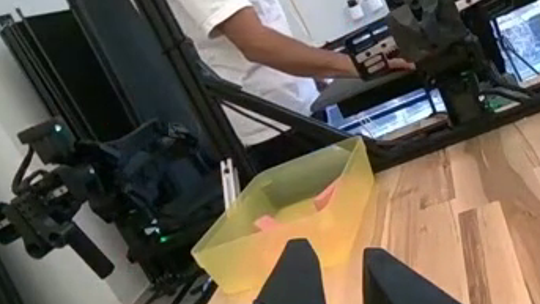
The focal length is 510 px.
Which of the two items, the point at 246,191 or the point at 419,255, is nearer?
the point at 419,255

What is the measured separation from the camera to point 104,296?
10.625 ft

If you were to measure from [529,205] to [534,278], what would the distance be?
0.388 feet

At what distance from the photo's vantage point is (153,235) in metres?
0.948

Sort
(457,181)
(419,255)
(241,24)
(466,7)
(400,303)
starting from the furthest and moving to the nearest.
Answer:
(241,24), (457,181), (466,7), (419,255), (400,303)

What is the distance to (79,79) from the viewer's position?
3.071 metres

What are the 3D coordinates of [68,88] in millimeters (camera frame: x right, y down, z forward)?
(-1117, -347, 3011)

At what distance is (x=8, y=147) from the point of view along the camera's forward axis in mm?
3037

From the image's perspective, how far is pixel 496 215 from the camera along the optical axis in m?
0.484

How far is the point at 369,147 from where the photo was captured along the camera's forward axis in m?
0.776

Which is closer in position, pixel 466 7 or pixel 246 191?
pixel 466 7

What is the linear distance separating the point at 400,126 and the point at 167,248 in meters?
0.471

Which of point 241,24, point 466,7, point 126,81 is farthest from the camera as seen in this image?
point 126,81

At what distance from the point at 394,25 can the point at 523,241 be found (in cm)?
26.2

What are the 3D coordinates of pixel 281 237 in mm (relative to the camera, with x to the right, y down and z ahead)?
(13, 94, 560)

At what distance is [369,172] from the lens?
72.9 cm

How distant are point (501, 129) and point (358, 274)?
0.334 meters

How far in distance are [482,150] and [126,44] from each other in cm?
262.6

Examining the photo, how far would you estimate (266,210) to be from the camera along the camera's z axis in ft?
2.598

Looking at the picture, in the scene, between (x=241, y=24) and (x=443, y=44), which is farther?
(x=241, y=24)

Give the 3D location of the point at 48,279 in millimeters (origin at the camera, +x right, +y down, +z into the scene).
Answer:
(-1372, 800, 3290)

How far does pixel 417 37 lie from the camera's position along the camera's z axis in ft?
1.695

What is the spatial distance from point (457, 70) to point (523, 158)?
17.2 cm
